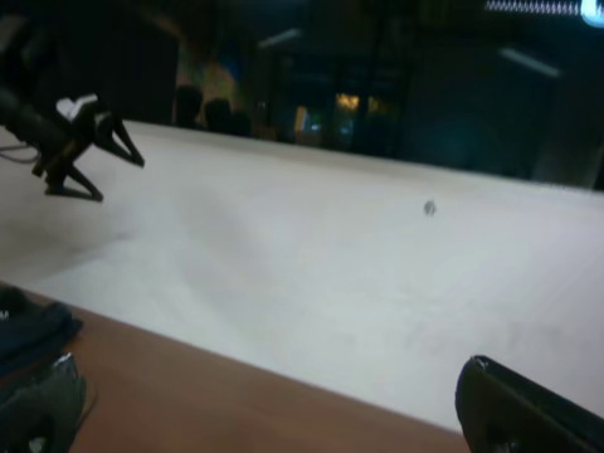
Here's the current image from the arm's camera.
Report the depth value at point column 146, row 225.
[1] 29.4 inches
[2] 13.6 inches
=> [1] 29.4 inches
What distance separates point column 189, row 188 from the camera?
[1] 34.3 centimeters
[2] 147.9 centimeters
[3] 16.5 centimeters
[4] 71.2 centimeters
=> [4] 71.2 centimeters
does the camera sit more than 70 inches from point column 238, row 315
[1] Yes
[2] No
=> [2] No
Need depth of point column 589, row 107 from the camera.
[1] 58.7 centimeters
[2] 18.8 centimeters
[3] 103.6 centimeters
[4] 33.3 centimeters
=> [1] 58.7 centimeters
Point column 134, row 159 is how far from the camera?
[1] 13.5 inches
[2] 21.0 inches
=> [2] 21.0 inches
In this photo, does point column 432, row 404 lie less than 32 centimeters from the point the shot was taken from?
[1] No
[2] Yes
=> [1] No
